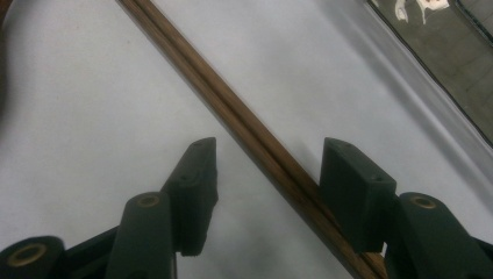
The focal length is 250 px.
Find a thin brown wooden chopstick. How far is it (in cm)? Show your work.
Pixel: (281, 165)
Opposite edges: (246, 144), (265, 127)
Span in the image = √((265 − 246)² + (144 − 127)²) = 25 px
True span ≈ 1.1 cm
Depth = focal length × true span / span in the image = 250 × 1.1 / 25 = 11.0 cm
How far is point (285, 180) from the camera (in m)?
0.11
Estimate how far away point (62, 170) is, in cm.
10.5
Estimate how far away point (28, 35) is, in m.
0.11
